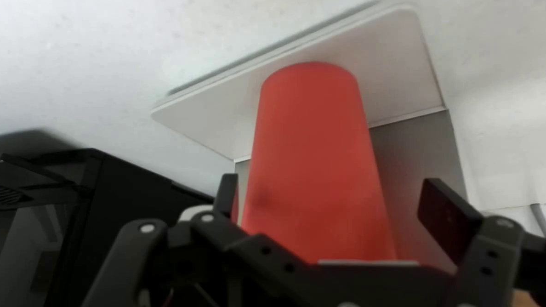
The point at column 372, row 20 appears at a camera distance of 0.159 m.
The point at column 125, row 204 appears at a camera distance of 0.362 m.
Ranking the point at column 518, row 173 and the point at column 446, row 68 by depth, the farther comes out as the point at column 518, row 173.
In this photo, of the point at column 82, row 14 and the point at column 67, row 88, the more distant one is the point at column 67, row 88.
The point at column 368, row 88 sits 0.203 m from the camera.
